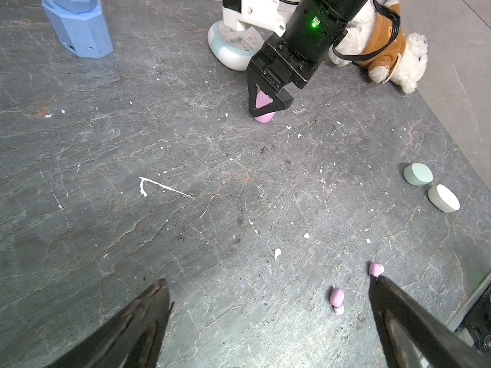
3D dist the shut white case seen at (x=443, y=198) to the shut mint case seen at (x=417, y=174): 70 millimeters
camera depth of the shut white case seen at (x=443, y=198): 417 millimeters
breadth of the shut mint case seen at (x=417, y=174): 59 millimeters
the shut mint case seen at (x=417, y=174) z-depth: 417 millimeters
